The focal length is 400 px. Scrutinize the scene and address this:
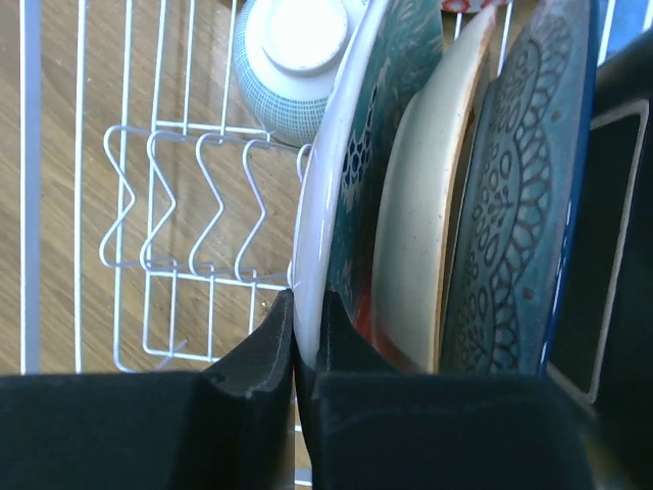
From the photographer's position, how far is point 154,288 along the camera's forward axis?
31.9 cm

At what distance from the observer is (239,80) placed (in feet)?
0.799

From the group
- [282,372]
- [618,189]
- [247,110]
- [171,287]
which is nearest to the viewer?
[282,372]

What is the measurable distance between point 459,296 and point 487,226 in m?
0.022

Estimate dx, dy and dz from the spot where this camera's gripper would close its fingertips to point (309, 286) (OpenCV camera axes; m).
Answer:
(0.001, -0.010, -0.052)

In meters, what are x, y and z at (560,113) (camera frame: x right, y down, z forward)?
(0.053, -0.031, 0.091)

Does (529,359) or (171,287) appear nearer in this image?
(529,359)

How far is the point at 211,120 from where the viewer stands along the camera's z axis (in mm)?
299

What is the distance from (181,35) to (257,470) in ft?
1.034

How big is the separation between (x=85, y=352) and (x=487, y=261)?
0.345 metres

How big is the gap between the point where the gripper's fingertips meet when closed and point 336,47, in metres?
0.138

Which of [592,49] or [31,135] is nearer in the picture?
[592,49]

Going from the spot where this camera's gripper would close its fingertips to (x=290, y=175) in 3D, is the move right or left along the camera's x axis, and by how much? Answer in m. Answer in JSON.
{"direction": "left", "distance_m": 0.023}

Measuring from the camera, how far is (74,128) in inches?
12.09

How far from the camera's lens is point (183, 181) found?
0.306m

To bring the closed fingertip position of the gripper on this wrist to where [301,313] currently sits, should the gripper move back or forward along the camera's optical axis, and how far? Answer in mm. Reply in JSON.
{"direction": "back", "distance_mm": 49}

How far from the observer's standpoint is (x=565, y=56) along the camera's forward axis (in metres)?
0.096

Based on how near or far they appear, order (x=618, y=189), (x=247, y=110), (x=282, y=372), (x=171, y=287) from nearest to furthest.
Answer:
(x=282, y=372)
(x=618, y=189)
(x=247, y=110)
(x=171, y=287)

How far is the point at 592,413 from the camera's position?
0.444ft

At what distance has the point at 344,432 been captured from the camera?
30 millimetres

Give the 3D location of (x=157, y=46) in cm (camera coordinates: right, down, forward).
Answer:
(-12.7, -14.8, 29.3)

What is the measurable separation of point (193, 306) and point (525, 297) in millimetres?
277

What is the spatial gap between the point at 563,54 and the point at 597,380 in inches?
4.14

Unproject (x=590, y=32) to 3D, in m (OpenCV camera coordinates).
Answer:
(0.063, -0.052, 0.096)

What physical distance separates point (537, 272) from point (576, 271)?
77 millimetres

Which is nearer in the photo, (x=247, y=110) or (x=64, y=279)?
(x=247, y=110)

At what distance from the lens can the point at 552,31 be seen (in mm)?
102
